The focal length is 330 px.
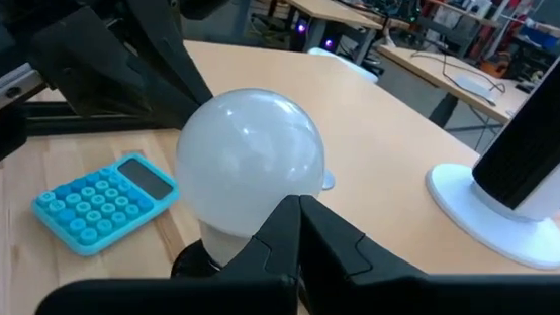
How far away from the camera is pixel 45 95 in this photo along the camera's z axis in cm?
58.0

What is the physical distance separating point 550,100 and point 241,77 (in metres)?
0.71

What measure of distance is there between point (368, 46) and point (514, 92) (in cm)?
165.7

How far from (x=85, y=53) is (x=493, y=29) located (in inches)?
232.02

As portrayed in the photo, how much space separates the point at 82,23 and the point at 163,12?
3.6cm

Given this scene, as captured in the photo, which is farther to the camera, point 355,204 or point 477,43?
point 477,43

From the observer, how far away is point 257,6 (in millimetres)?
3641

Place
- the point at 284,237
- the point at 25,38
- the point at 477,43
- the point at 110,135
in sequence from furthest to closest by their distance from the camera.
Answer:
the point at 477,43
the point at 110,135
the point at 25,38
the point at 284,237

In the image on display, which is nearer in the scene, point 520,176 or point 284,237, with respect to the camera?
point 284,237

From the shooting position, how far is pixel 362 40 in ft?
10.43

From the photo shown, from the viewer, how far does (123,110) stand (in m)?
0.17

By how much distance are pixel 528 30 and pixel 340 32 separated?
338.2 cm

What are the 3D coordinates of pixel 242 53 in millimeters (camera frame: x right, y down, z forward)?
(-132, -363, 1143)

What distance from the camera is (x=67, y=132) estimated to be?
1.708 ft

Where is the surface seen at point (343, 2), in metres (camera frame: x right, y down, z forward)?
(0.610, -1.502, 3.196)

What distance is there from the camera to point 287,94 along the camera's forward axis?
95.9cm

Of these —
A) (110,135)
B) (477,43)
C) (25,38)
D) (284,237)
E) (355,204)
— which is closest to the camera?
(284,237)

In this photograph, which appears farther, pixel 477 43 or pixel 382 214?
pixel 477 43

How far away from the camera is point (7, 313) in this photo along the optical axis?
0.30m

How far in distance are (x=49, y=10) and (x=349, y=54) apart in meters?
3.53

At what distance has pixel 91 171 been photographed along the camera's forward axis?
0.47 metres

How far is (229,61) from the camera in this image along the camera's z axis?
3.407ft

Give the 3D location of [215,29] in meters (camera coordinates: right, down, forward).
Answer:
(-0.687, -1.364, 3.501)
